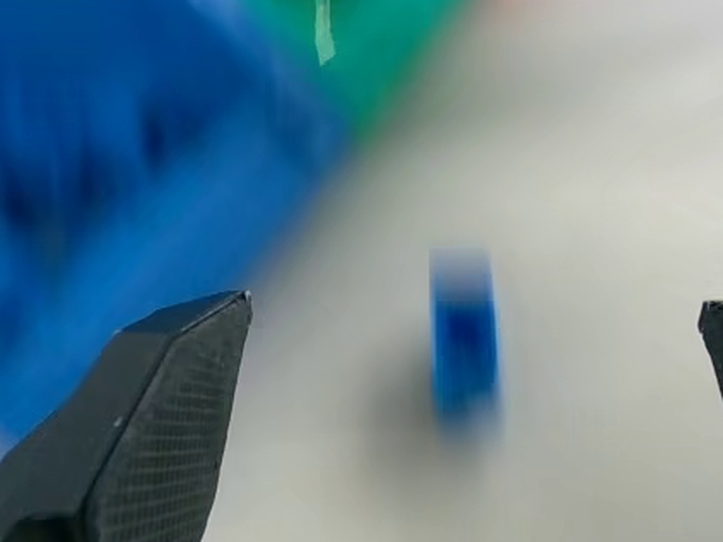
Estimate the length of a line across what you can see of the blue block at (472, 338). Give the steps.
Physical span ≈ 1.5 cm
Edges: (433, 339), (496, 338)
Apparent span = √((496 - 433)² + (339 - 338)²) = 63 px
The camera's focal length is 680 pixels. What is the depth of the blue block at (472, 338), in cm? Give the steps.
Distance = focal length × physical span / apparent span = 680 × 1.5 / 63 = 16.2 cm
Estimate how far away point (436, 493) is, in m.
0.163
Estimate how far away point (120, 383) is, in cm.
6.8
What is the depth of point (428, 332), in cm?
19.0
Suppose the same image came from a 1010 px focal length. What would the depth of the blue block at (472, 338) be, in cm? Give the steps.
Distance = focal length × physical span / apparent span = 1010 × 1.5 / 63 = 24.0 cm
